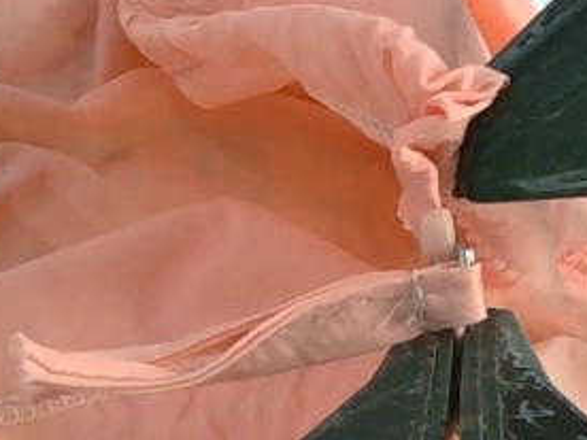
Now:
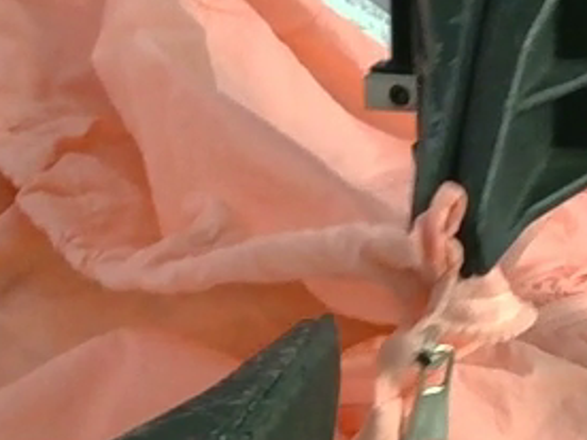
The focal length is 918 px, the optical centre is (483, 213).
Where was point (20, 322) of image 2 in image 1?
[118, 192]
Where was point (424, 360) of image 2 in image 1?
moved
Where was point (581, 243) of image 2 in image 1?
out of view
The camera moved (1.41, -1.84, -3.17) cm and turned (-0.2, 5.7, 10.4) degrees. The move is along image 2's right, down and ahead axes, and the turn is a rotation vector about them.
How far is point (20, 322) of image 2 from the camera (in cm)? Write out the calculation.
Same point in image 1: (118, 192)
Lens distortion: small
Corrected for the turn = (118, 192) rotated by (0.2, -5.7, -10.4) degrees = (10, 266)
Shift in y = 266 - 322 = -56 px
Pixels from centre = 266 - 213 = 53 px
Depth = (focal length × move down - pixels from centre × move ahead) / shift = (918 × (-1.84) - 53 × (-3.17)) / (-56) = (-1689.12 - (-168.01)) / (-56) = -1521.11 / (-56) = 27.2 cm
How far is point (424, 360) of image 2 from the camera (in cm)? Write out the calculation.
Same point in image 1: it moved, so can't triangulate
Depth ≈ 16.6 cm
